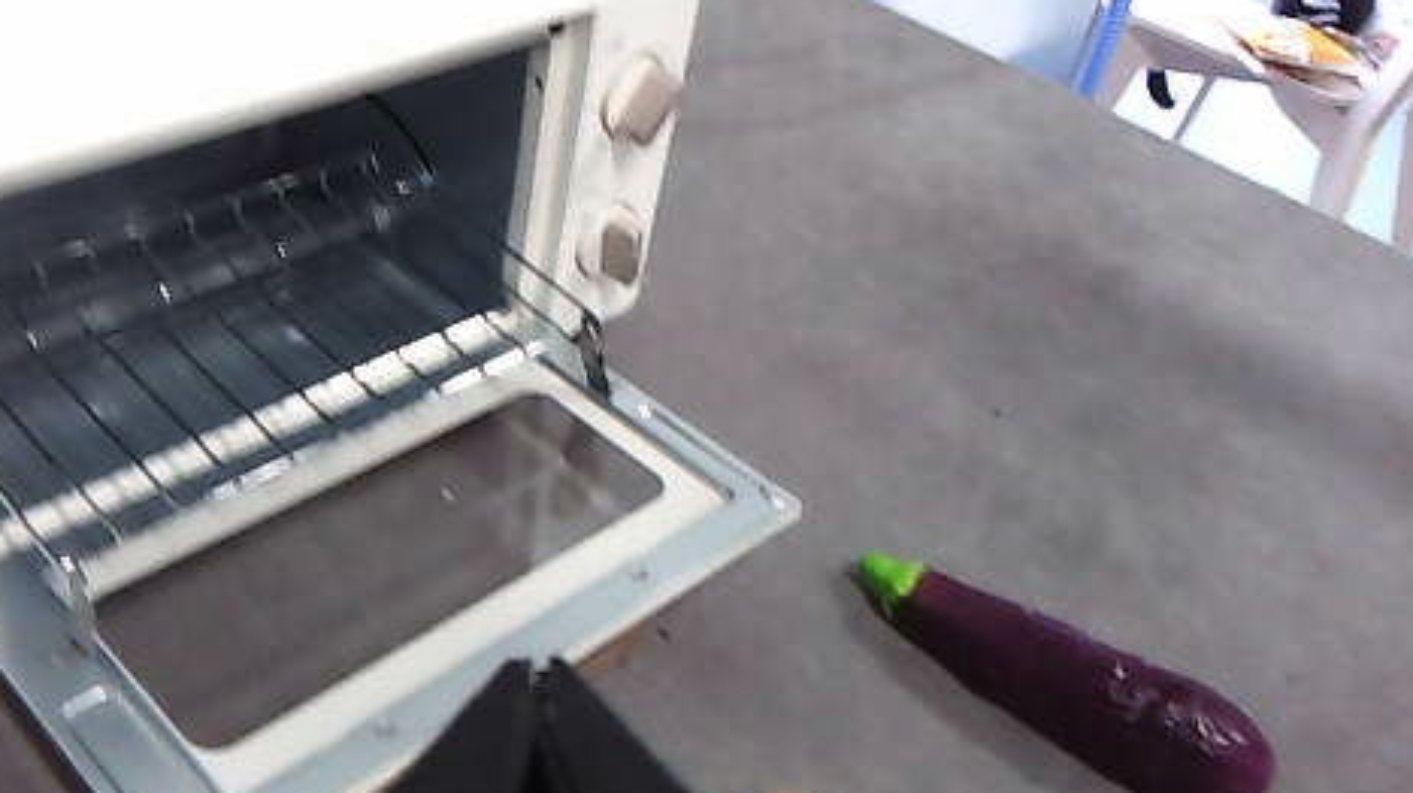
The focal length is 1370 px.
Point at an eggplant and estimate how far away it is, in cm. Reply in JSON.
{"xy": [1148, 727], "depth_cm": 51.3}
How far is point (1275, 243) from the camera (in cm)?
86.8
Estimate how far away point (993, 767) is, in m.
0.535
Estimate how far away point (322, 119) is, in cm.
70.2
